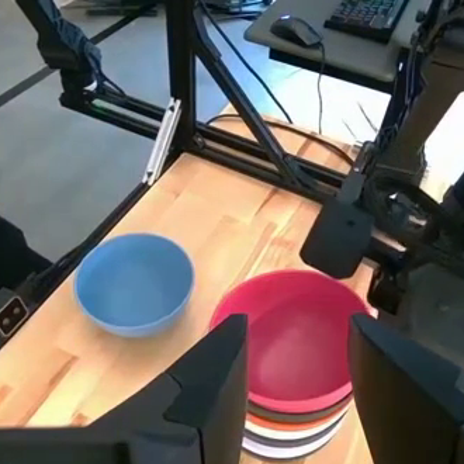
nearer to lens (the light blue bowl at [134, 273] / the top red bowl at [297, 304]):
The top red bowl.
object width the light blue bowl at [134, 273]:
14.9 centimeters.
